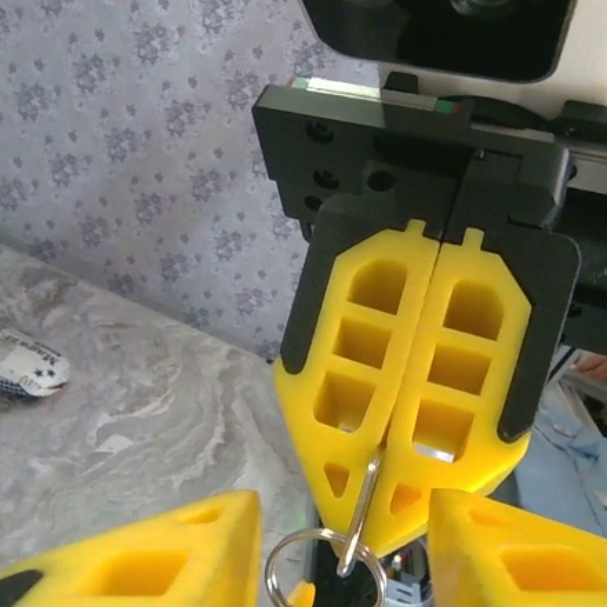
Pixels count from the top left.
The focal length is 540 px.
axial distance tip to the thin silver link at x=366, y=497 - 7 mm
